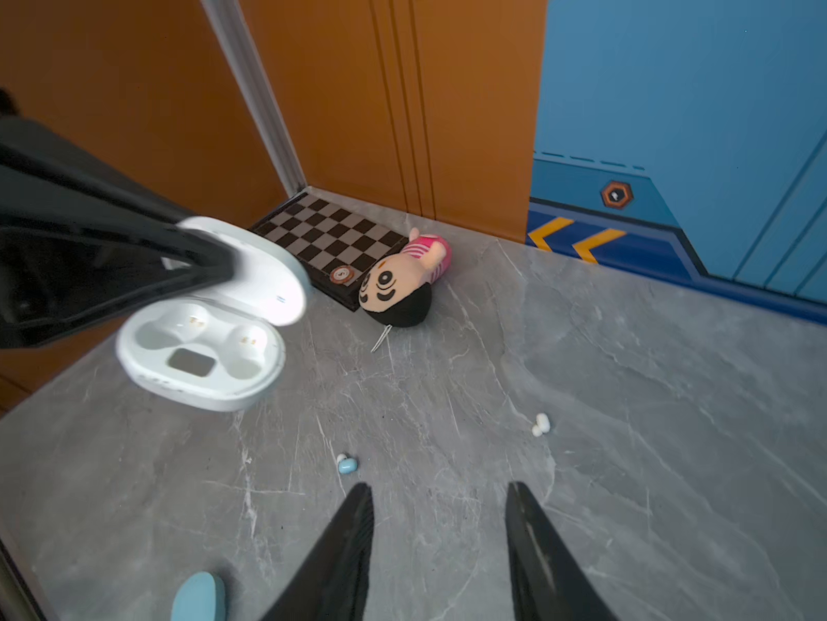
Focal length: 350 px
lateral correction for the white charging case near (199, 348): left
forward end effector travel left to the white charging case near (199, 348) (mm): 55
